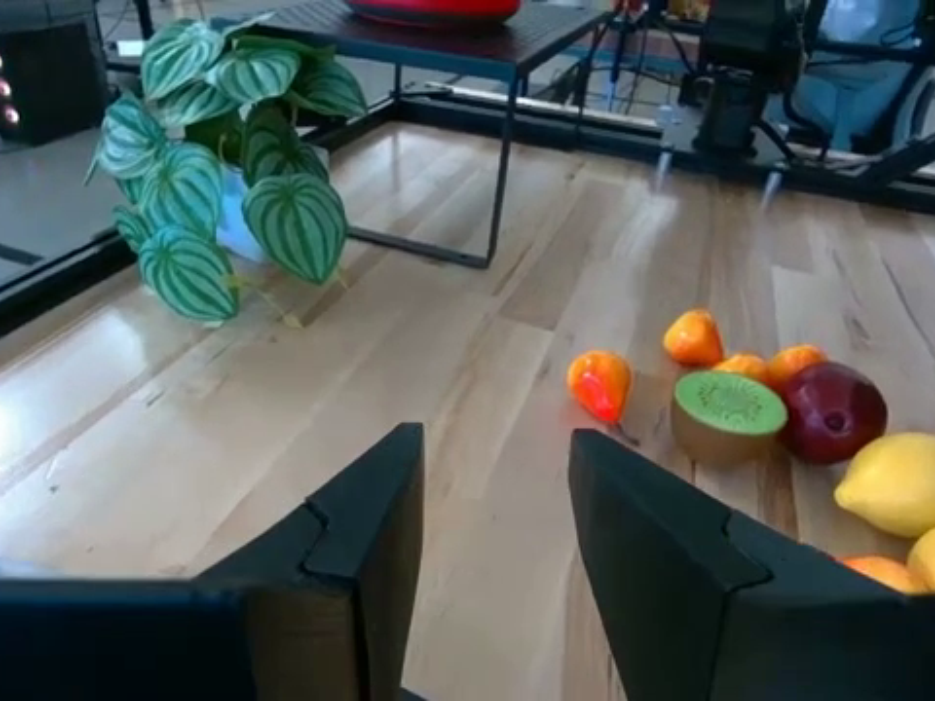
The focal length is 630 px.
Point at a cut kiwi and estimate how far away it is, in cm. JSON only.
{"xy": [731, 415], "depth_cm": 28.3}
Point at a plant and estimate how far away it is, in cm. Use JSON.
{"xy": [236, 78], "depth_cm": 35.5}
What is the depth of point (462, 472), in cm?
28.6
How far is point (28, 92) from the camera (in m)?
2.979
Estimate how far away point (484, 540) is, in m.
0.256
